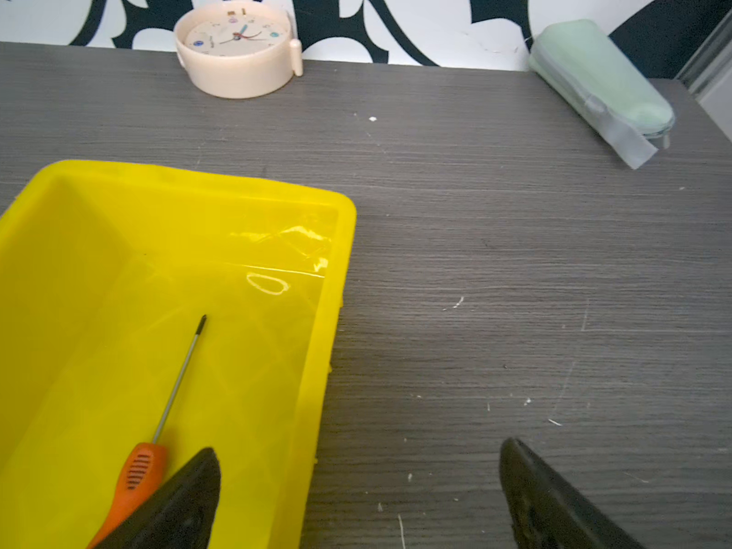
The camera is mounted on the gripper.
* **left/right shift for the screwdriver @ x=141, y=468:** 11 centimeters left
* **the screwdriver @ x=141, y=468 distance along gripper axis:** 4 centimeters
